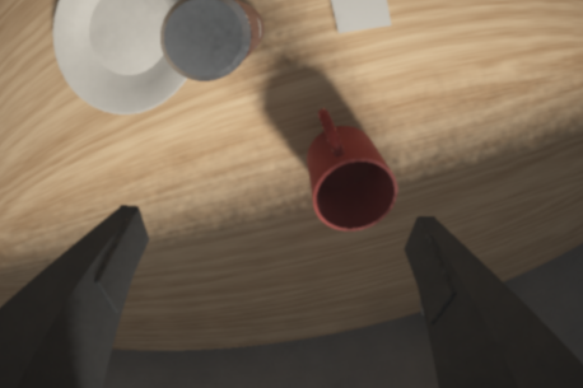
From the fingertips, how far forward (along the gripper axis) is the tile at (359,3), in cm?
Around 23.2 cm.
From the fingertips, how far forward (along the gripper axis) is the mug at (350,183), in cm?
Around 22.1 cm.
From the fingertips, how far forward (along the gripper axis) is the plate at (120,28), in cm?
Around 22.8 cm.
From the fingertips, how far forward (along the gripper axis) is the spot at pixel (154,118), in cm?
Around 22.7 cm.
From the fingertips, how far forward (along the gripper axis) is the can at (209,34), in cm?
Around 9.9 cm.
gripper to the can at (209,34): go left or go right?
Left.
